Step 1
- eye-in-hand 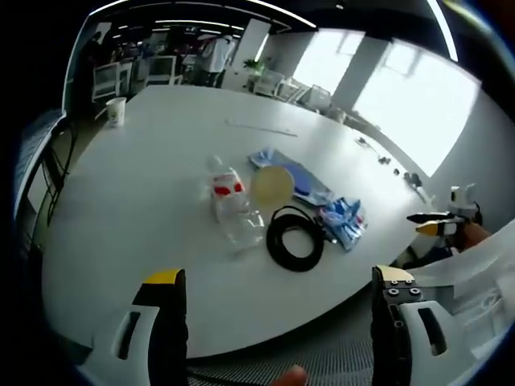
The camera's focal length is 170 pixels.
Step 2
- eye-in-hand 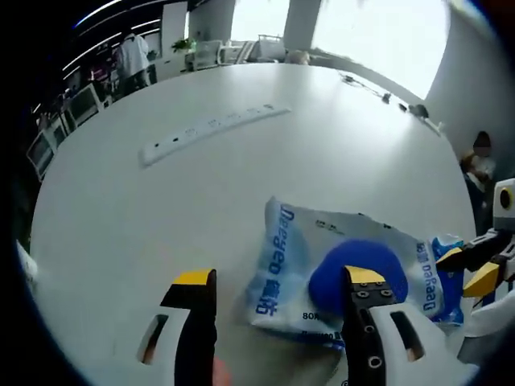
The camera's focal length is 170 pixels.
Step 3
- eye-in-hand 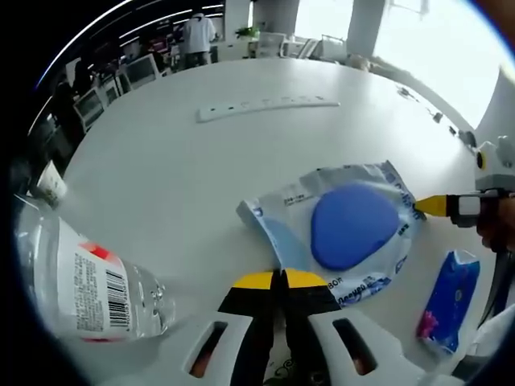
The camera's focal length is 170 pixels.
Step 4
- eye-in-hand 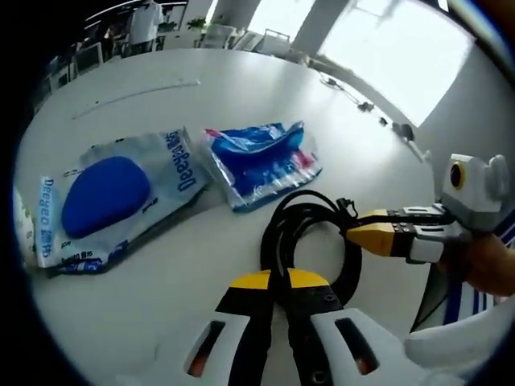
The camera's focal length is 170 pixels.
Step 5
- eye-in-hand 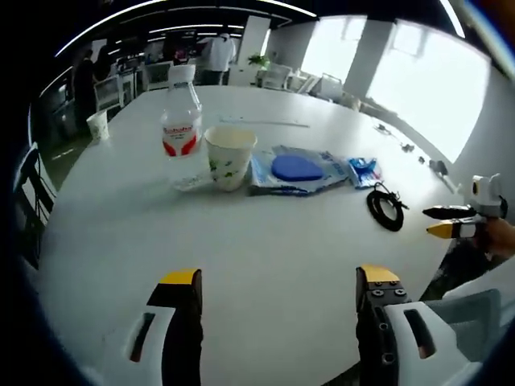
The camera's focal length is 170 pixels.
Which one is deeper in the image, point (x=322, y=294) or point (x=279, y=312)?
point (x=322, y=294)

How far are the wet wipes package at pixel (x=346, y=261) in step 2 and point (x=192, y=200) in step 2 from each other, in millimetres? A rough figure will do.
166

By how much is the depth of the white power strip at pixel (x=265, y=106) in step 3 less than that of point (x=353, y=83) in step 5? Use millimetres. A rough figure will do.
1952

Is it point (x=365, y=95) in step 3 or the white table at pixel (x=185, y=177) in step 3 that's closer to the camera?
white table at pixel (x=185, y=177) in step 3

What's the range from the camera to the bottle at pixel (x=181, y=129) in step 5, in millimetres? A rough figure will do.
167

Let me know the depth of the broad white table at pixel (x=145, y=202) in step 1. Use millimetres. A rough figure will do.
225

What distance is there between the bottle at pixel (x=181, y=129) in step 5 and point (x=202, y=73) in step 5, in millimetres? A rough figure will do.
2774

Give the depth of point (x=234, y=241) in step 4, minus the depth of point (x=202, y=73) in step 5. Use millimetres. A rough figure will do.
-1820

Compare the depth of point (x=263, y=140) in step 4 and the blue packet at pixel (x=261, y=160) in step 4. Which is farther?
point (x=263, y=140) in step 4

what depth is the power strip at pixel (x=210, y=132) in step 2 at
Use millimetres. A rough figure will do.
246

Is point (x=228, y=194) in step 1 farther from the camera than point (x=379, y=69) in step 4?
no

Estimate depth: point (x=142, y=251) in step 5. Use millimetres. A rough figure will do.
155

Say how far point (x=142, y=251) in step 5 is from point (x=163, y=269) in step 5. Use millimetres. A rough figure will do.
40

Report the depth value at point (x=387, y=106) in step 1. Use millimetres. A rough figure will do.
1880

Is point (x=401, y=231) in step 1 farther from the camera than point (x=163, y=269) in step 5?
yes

